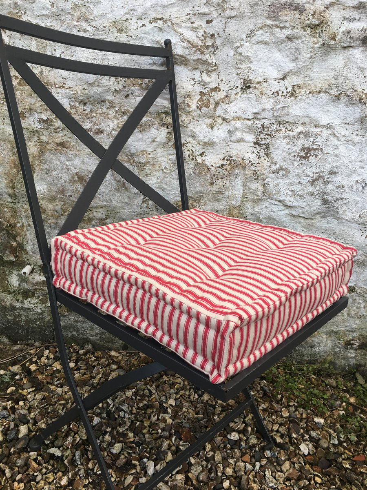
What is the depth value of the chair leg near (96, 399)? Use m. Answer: About 1.01 meters.
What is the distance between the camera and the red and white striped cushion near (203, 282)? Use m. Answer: 0.82 meters.
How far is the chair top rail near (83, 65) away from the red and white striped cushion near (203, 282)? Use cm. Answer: Just about 54 centimeters.
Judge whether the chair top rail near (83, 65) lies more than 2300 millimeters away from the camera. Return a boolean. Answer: false
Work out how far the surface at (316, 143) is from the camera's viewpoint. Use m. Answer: I'd estimate 1.23 meters.
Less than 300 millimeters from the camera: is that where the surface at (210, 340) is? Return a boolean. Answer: false
